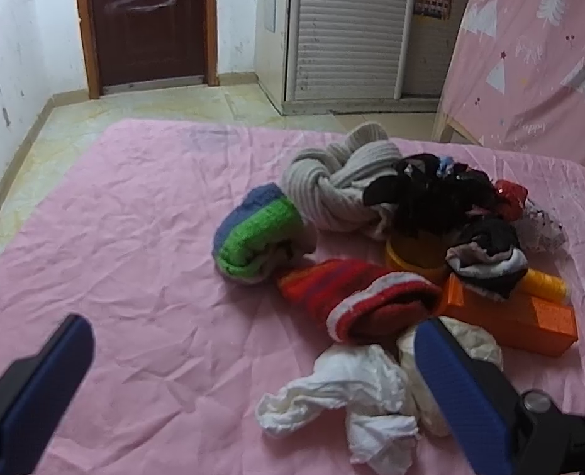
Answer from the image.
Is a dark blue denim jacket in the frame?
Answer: No
